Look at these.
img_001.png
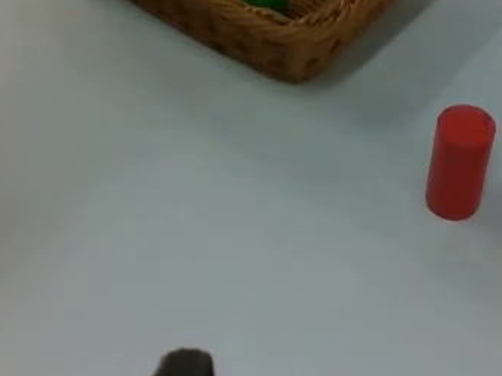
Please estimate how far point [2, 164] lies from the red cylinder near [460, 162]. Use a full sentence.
In the real scene, point [2, 164] and the red cylinder near [460, 162] are separated by 257 mm, point to point.

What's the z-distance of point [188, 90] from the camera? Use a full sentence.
The range from the camera to point [188, 90] is 559 mm.

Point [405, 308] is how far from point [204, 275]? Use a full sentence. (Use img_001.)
The vector from point [204, 275] to point [405, 308] has a length of 103 mm.

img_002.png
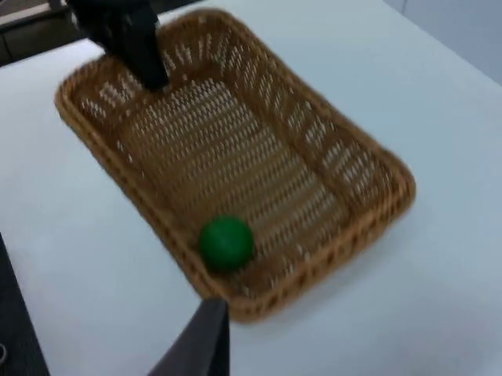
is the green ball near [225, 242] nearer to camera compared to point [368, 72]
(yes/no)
Yes

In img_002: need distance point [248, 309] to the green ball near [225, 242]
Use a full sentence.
The straight-line distance between point [248, 309] and the green ball near [225, 242] is 92 mm.

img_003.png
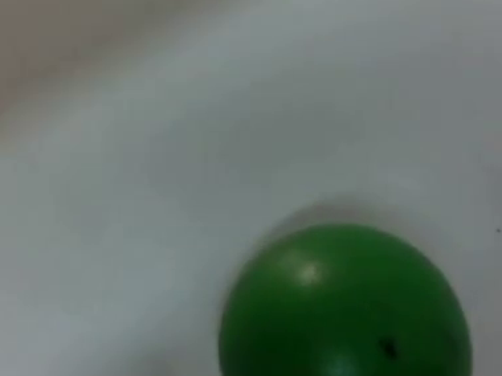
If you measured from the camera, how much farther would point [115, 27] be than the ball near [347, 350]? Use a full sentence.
From the camera, point [115, 27] is more distant than the ball near [347, 350] by 50 mm.

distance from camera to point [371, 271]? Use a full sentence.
Looking through the camera, point [371, 271] is about 129 mm away.

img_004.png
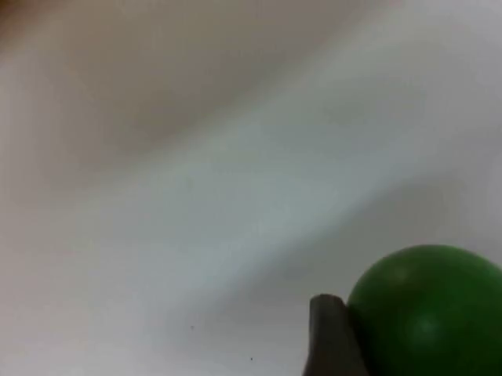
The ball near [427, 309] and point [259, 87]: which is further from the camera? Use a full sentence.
Comparing point [259, 87] and the ball near [427, 309], the more distant object is point [259, 87].

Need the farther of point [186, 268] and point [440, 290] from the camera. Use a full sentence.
Of point [186, 268] and point [440, 290], the one sitting further away is point [186, 268].

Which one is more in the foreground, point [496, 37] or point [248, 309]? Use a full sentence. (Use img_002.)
Checking point [496, 37] against point [248, 309], the one with less depth is point [248, 309].

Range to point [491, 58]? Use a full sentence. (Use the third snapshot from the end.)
The distance from the camera to point [491, 58] is 707 mm.

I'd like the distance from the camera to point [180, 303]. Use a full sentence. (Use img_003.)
Point [180, 303] appears at a camera distance of 160 mm.

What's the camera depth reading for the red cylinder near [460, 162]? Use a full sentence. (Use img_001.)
The red cylinder near [460, 162] lies at roughly 451 mm from the camera.

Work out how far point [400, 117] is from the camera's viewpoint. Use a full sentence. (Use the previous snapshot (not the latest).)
Point [400, 117] sits 178 mm from the camera.

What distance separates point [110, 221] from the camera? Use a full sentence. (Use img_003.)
The camera depth at point [110, 221] is 162 mm.

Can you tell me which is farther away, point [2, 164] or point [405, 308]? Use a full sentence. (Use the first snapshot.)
As for point [2, 164] and point [405, 308], the farther away is point [2, 164].

